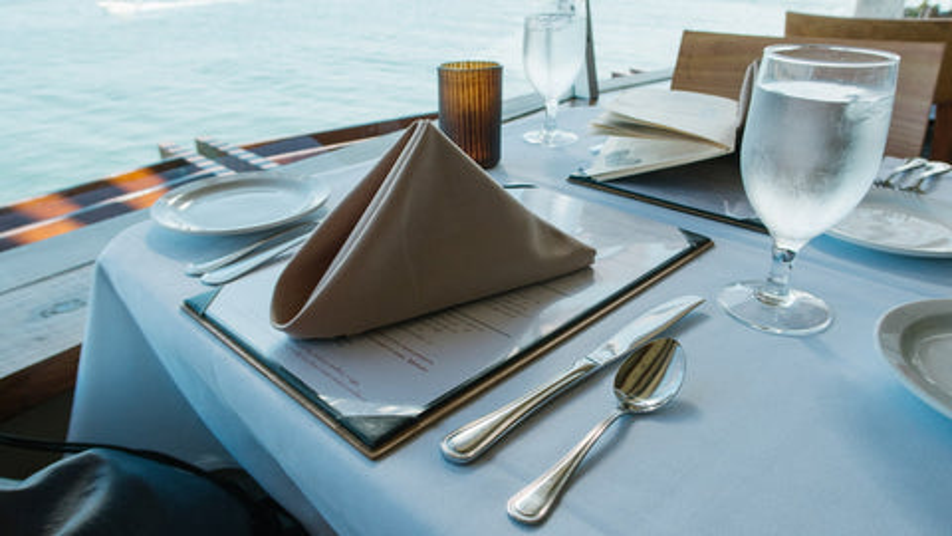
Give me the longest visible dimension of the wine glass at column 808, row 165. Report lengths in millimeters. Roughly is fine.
172
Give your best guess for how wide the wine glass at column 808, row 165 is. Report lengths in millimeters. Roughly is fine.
79
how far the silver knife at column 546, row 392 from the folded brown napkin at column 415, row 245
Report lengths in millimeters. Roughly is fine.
125
